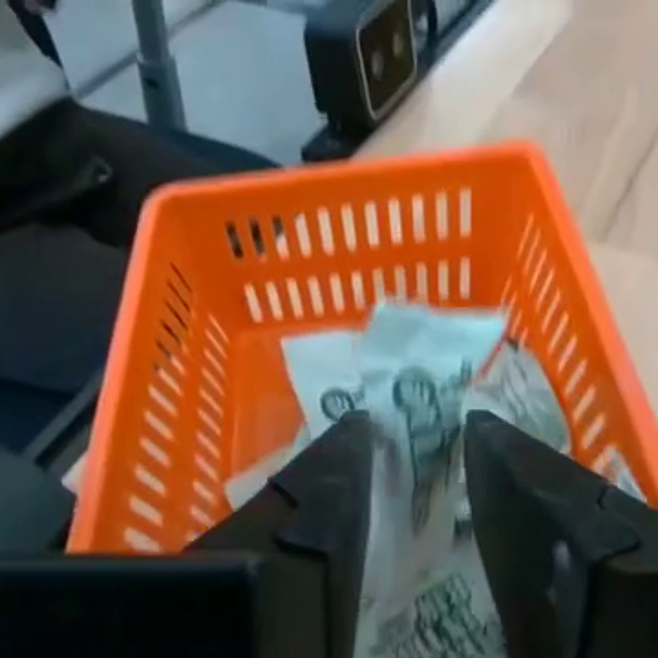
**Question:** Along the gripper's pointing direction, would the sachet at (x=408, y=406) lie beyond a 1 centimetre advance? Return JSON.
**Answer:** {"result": true}

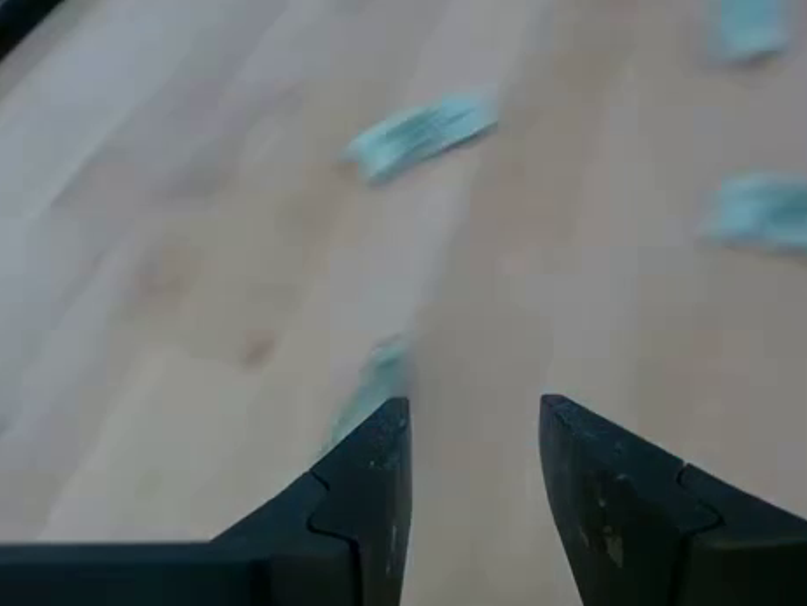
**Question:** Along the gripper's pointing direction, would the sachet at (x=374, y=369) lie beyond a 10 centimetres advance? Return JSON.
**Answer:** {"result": false}

